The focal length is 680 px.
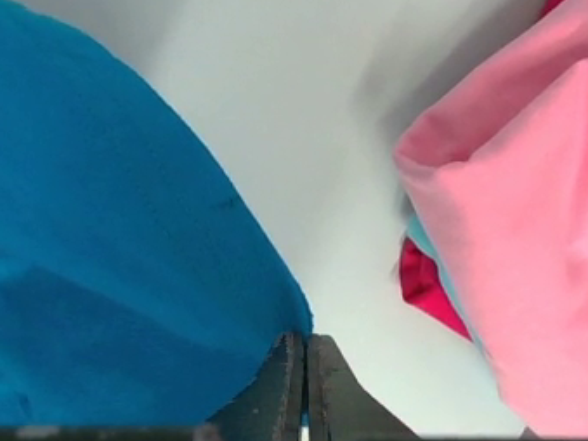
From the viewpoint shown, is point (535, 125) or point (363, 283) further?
point (363, 283)

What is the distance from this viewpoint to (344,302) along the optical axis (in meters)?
0.321

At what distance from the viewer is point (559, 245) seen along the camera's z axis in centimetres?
26.9

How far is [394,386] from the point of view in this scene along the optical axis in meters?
0.352

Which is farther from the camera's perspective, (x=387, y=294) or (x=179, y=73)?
(x=387, y=294)

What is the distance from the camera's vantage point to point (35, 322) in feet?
0.806

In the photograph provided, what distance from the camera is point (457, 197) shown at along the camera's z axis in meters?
0.244

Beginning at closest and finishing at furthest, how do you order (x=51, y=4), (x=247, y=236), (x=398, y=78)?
1. (x=247, y=236)
2. (x=51, y=4)
3. (x=398, y=78)

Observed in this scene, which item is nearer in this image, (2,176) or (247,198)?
(2,176)

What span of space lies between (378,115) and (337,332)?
10.4 centimetres

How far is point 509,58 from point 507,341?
0.115 meters

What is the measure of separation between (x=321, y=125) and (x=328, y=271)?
0.068 metres

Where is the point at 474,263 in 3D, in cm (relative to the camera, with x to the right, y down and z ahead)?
(6.9, 1.6, 25.8)

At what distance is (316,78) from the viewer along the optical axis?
278 mm

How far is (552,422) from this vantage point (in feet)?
1.032

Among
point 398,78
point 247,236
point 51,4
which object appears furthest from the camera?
point 398,78

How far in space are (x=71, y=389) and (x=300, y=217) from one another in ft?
0.380

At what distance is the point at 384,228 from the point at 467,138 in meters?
0.065

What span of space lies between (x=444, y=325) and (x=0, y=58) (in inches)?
9.06

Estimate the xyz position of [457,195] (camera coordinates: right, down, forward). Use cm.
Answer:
(5.9, -0.9, 24.3)

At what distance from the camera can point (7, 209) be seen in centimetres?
21.6

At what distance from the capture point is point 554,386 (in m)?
0.296

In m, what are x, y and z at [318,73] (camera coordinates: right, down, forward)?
(0.010, -0.060, 0.278)
